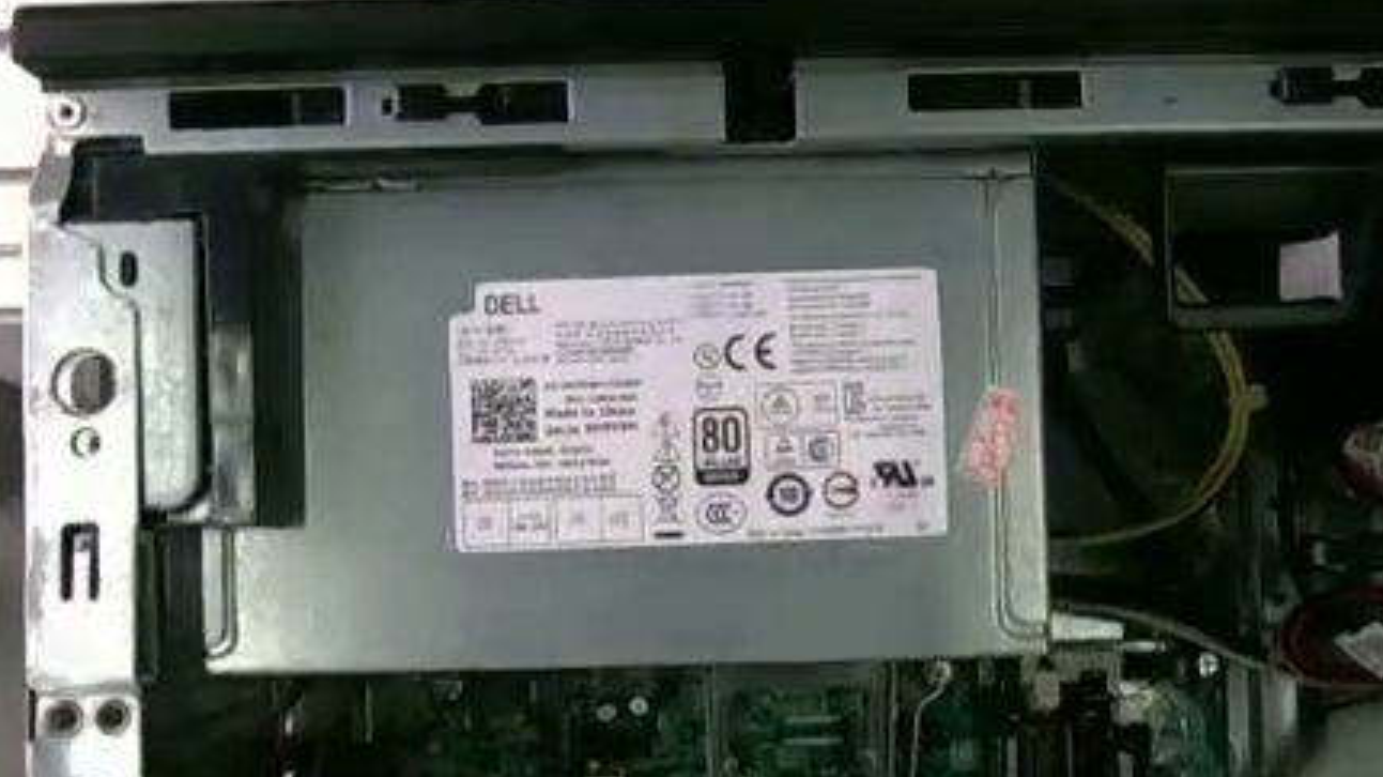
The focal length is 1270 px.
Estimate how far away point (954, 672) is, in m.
0.34
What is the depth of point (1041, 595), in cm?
20.1
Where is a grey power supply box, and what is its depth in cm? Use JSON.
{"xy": [669, 412], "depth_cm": 20.1}
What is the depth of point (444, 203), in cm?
20.1
